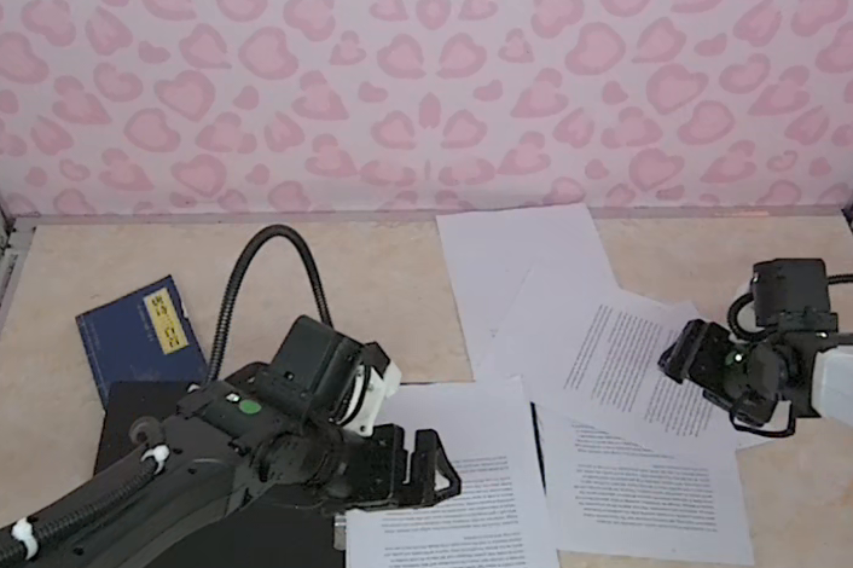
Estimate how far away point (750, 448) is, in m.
0.991
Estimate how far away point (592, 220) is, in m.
1.230
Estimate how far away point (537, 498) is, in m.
0.962
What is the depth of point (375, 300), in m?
1.147
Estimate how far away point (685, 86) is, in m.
1.120
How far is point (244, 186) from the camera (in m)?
1.235
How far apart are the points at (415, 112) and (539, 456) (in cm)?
45.4
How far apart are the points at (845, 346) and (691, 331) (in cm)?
21.2
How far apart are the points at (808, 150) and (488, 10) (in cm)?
48.3
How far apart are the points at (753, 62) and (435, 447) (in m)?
0.660
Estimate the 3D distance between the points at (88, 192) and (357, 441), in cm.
67.2
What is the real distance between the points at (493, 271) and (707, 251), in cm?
28.8
